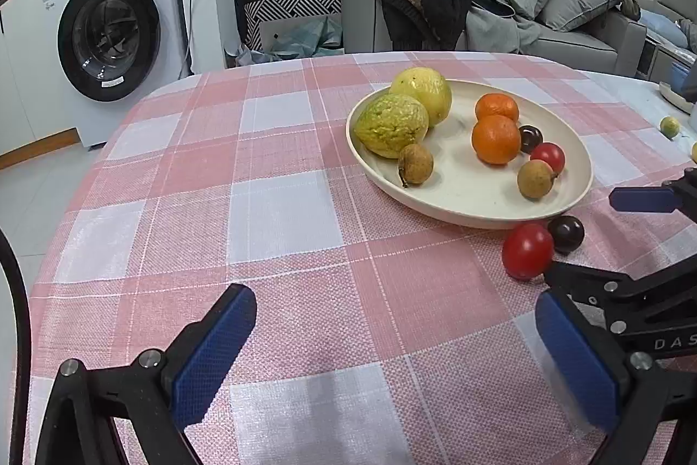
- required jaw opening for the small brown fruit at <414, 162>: 0.9 inches
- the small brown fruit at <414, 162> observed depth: 8.9 inches
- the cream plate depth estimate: 9.3 inches
